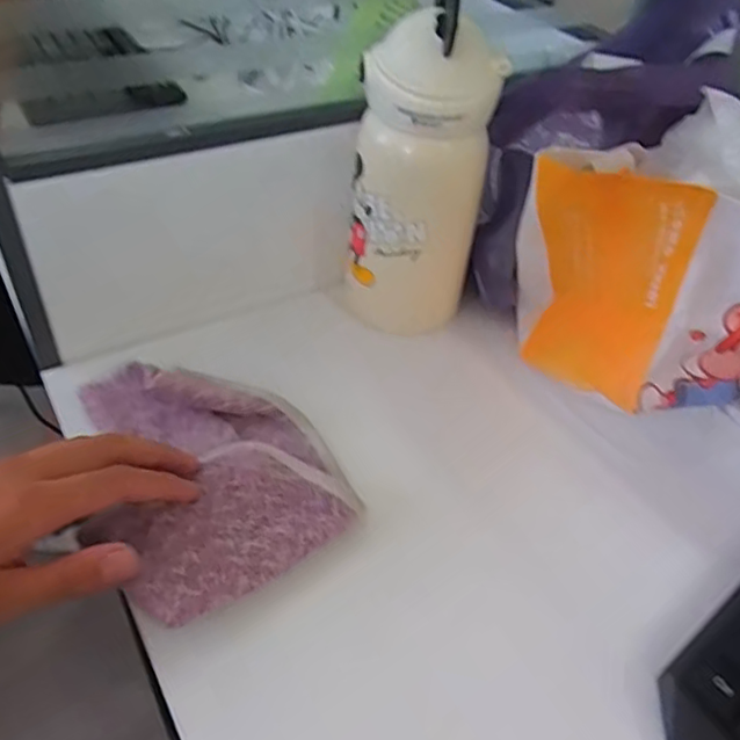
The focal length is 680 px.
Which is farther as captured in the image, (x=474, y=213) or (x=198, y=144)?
(x=474, y=213)

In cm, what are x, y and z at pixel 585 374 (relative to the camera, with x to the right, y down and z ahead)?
(13.7, 0.3, 43.6)

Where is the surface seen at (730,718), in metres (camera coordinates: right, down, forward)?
(0.154, 0.149, 0.292)

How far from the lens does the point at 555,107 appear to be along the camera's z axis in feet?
1.536

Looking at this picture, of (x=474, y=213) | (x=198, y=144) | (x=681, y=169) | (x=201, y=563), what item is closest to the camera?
(x=201, y=563)

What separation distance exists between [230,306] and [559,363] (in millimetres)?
232

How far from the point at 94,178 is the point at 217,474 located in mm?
180

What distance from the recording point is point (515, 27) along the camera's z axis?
1.546ft

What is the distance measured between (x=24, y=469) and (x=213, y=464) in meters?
0.099

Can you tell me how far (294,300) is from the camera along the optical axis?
507mm

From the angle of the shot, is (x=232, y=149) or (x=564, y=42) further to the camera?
(x=564, y=42)

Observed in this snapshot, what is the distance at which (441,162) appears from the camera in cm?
40.9

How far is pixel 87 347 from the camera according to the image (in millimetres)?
446

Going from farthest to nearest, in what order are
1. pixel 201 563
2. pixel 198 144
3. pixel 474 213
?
pixel 474 213
pixel 198 144
pixel 201 563

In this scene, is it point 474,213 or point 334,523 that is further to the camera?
point 474,213

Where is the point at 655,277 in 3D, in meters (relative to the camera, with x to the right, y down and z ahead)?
(0.170, -0.055, 0.406)

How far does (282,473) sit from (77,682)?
84.2 cm

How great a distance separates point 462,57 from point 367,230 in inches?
4.78

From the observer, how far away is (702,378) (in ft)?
1.358

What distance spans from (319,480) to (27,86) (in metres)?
0.254

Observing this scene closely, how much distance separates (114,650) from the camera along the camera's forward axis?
40.37 inches

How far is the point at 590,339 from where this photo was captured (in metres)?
0.438

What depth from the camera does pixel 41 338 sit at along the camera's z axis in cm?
43.7
